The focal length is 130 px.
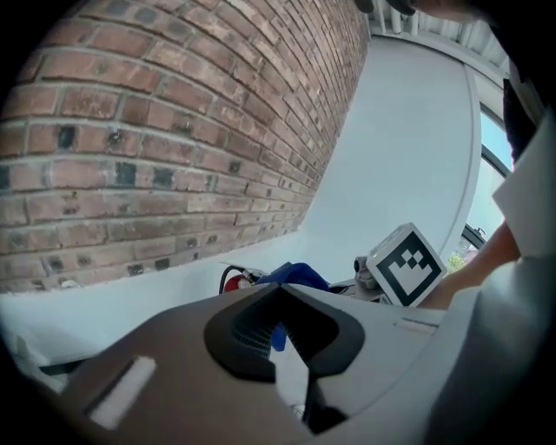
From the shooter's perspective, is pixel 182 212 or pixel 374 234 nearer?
pixel 182 212

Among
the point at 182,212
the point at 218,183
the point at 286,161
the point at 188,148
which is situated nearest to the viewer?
the point at 188,148

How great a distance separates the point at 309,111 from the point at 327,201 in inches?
25.82

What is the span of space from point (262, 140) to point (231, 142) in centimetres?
11.7

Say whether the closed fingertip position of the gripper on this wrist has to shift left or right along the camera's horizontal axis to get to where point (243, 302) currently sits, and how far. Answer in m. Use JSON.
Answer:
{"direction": "left", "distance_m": 0.028}

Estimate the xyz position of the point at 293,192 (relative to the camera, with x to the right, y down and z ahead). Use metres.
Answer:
(0.096, -0.152, 0.710)

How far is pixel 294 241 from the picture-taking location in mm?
1077

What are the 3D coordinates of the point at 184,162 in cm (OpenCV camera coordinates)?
(-20.2, -12.9, 24.2)

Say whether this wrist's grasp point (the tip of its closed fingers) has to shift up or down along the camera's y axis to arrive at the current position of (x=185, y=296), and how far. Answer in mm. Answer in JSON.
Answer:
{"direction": "down", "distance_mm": 224}

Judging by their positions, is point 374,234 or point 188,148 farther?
point 374,234

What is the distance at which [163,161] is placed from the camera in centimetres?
20.6

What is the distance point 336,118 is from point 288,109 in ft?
1.809

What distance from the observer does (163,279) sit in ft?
1.002

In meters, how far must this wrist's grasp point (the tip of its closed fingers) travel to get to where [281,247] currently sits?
0.833

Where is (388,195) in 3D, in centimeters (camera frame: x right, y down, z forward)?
(80.3, -17.8, 75.5)

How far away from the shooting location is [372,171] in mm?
798

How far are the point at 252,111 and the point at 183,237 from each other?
40.2 cm

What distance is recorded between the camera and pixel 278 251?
2.948 ft

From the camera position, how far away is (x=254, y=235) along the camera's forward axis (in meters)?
0.616

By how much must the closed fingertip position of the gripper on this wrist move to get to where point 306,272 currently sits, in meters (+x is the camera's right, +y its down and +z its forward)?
(0.037, 0.024, 0.072)

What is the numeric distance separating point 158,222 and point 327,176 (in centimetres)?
104.7

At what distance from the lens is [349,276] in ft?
2.966

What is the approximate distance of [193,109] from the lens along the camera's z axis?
0.195 meters

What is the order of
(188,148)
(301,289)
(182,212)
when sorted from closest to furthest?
1. (301,289)
2. (188,148)
3. (182,212)

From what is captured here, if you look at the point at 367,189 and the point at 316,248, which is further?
the point at 316,248

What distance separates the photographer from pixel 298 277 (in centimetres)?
18.4

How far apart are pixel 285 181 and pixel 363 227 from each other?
2.271 feet
